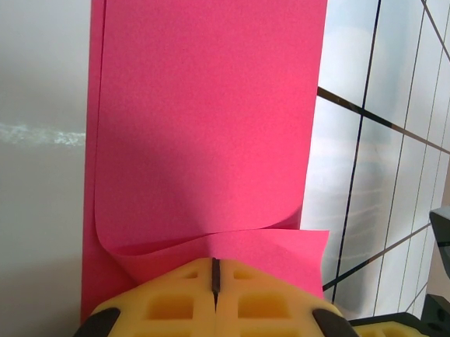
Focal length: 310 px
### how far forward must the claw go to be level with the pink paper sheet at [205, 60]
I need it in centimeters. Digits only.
2.0

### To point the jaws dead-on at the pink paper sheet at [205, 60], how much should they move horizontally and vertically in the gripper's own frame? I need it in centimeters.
left 0.3 / up 6.0

